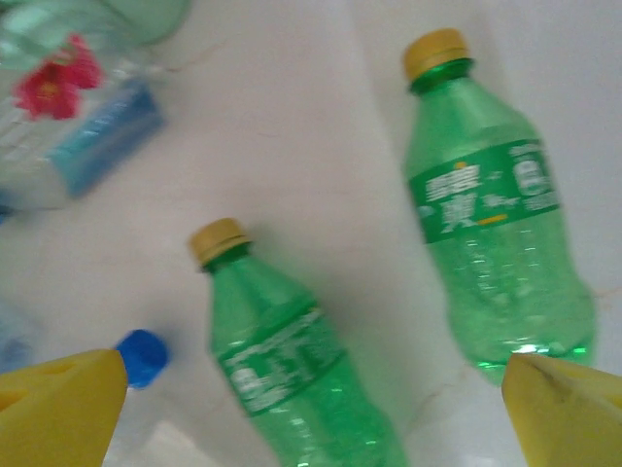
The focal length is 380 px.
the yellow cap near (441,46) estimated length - 28 millimetres.
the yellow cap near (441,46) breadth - 15 millimetres.
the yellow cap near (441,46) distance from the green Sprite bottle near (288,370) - 162 millimetres.
